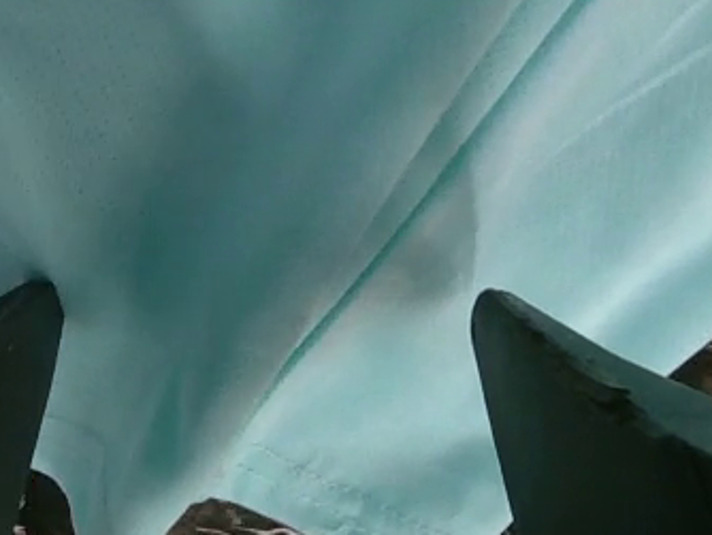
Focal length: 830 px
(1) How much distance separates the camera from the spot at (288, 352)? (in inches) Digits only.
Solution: 6.3
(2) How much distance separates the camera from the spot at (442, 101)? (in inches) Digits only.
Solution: 5.2
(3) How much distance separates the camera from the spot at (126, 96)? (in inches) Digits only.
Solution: 4.8
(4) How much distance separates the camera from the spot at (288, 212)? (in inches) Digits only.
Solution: 5.5
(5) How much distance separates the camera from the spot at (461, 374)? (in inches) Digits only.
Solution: 7.2
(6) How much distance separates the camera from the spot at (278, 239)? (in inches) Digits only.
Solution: 5.6
